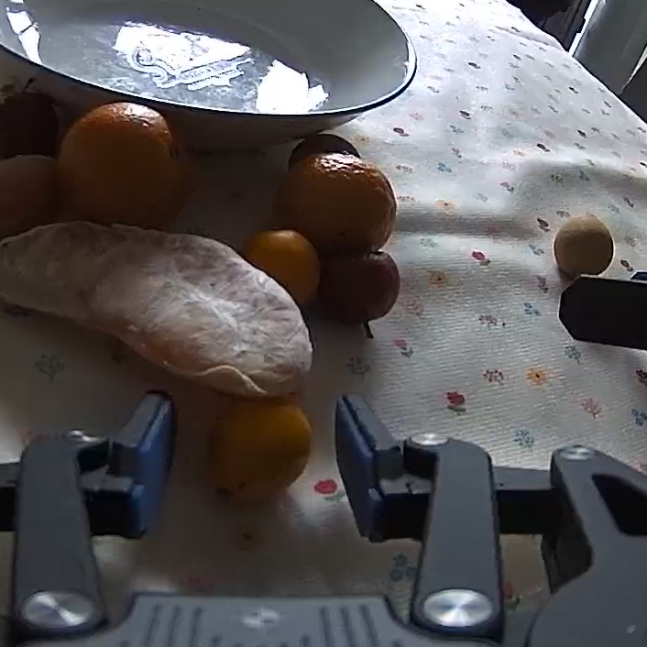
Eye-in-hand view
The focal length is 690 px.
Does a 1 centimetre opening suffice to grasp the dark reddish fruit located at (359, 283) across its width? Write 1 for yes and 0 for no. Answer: 0
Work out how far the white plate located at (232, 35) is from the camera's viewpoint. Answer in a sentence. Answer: The camera is separated from the white plate located at (232, 35) by 33.1 centimetres.
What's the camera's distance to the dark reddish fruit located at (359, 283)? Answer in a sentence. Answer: The distance between the lens and the dark reddish fruit located at (359, 283) is 20.2 centimetres.
